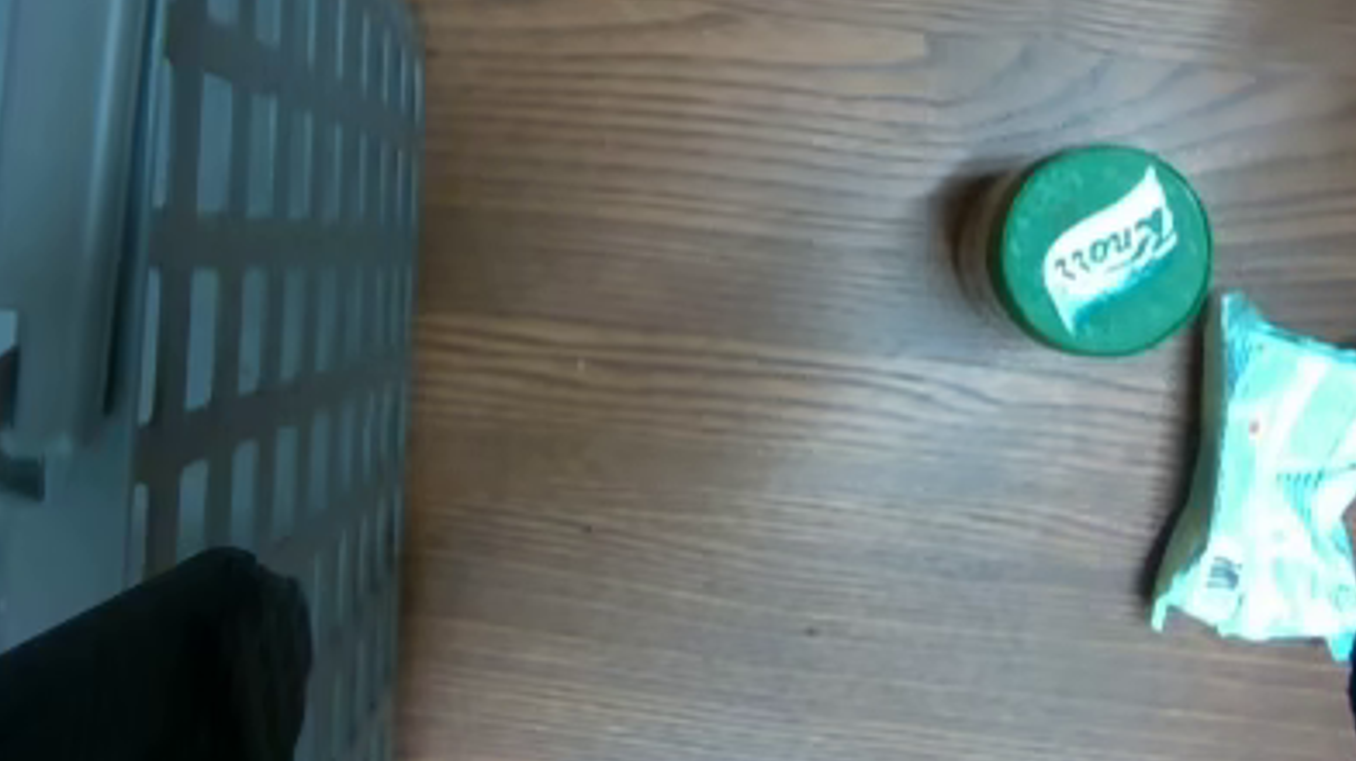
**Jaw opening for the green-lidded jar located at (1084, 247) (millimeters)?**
68 mm

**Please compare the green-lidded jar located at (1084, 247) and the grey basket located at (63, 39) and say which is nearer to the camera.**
The grey basket

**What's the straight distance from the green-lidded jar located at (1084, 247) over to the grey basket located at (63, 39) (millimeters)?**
262 mm

